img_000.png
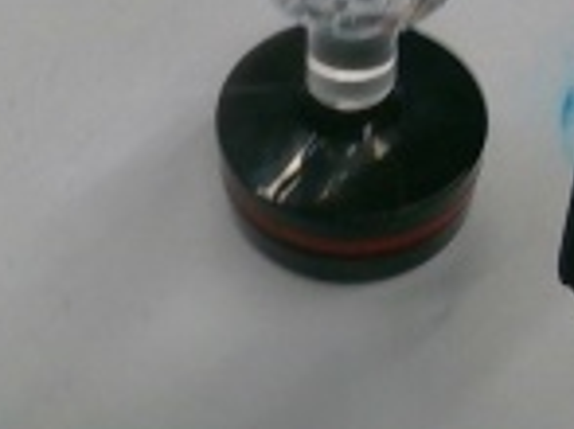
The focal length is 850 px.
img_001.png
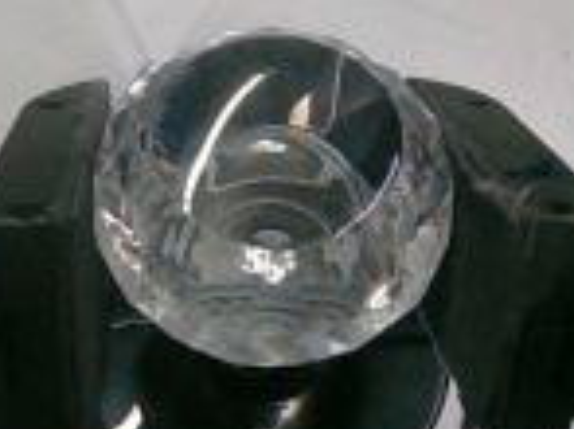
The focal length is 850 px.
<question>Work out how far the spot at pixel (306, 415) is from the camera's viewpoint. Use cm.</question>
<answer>11.5 centimetres.</answer>
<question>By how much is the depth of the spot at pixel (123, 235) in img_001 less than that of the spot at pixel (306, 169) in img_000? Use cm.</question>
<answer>6.5 centimetres.</answer>
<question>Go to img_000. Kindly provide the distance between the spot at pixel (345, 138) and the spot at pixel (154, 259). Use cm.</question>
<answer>4.9 centimetres.</answer>
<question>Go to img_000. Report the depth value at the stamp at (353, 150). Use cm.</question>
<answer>15.7 centimetres.</answer>
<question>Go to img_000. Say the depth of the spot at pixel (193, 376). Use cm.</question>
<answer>16.1 centimetres.</answer>
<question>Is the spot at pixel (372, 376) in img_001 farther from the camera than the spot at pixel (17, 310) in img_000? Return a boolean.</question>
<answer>False</answer>
